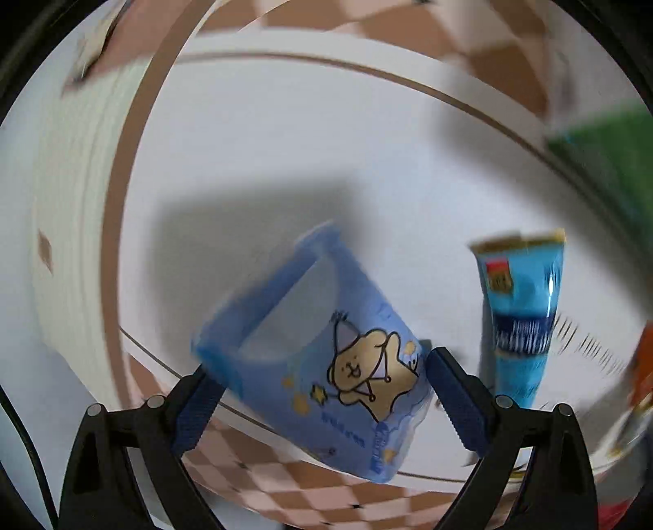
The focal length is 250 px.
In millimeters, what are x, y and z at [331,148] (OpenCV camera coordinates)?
(2, -73, 128)

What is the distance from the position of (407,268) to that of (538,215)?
0.310 feet

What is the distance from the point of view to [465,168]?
115mm

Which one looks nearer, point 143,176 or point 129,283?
point 143,176

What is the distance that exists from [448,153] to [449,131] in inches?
0.57

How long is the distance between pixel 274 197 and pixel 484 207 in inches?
4.80

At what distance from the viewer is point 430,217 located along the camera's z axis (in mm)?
126

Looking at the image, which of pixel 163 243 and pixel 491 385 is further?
pixel 163 243

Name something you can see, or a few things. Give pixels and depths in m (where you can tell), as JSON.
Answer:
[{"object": "soft blue tissue pack", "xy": [326, 347]}, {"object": "white mat", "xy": [285, 142], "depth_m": 0.132}, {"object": "blue tube", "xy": [518, 318]}]

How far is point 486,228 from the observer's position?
0.395ft

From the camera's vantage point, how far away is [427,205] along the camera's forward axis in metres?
0.125

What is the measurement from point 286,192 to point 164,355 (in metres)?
0.188

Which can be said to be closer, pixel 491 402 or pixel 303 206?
pixel 491 402

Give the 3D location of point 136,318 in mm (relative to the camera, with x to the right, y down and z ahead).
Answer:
(-188, 40, 191)

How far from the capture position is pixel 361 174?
0.422 ft

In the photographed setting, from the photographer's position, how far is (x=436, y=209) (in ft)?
0.409

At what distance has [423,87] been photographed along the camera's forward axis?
109mm

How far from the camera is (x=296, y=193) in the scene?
0.138 meters
